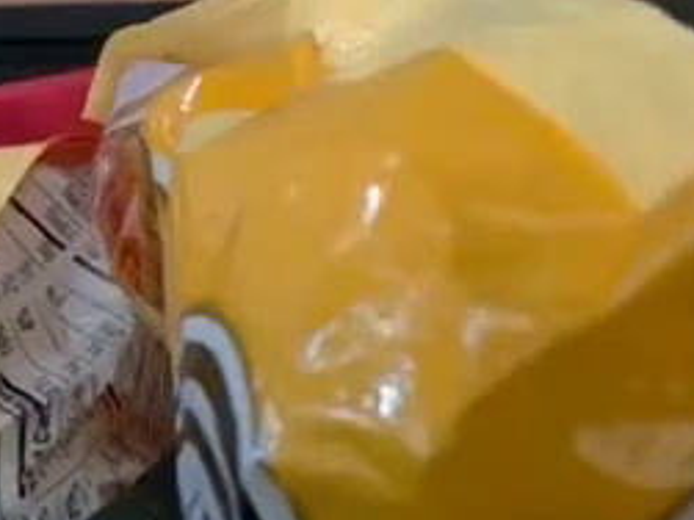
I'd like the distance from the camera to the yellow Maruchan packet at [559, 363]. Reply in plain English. The yellow Maruchan packet at [559, 363] appears at a camera distance of 5.3cm.
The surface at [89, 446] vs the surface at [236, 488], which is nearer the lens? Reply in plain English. Measured from the camera, the closer of the surface at [89, 446] and the surface at [236, 488] is the surface at [236, 488].
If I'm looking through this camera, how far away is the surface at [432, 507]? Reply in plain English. The image puts the surface at [432, 507] at a depth of 5.5cm.
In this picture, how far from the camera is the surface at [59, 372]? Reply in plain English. The estimated depth of the surface at [59, 372] from the camera is 13.0cm.
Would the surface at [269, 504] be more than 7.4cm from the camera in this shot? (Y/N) N
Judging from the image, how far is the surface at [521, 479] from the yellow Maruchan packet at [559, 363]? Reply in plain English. The 3D distance between the surface at [521, 479] and the yellow Maruchan packet at [559, 363] comes to 0.8cm.
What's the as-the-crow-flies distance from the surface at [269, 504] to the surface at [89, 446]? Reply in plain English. The real-world distance between the surface at [269, 504] and the surface at [89, 446] is approximately 8.1cm.
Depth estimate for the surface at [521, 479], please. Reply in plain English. The surface at [521, 479] has a depth from the camera of 5.5cm.
